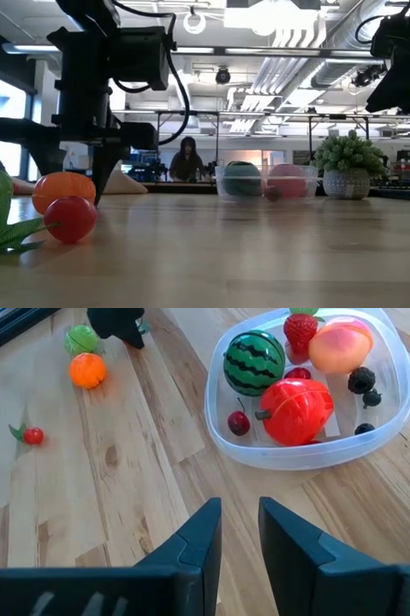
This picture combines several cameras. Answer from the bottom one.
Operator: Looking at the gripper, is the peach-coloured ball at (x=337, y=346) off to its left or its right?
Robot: Right, judging by the image.
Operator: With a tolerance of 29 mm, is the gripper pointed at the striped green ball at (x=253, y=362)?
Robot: no
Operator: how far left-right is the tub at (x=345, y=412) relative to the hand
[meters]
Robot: From here, 0.116 m to the right.
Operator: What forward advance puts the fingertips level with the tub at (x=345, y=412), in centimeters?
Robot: 17.5 cm ahead.
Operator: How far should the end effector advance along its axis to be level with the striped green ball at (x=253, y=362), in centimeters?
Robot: 19.3 cm from the fingertips.
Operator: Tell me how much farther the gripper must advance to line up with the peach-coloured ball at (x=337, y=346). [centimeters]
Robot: About 18.1 cm.
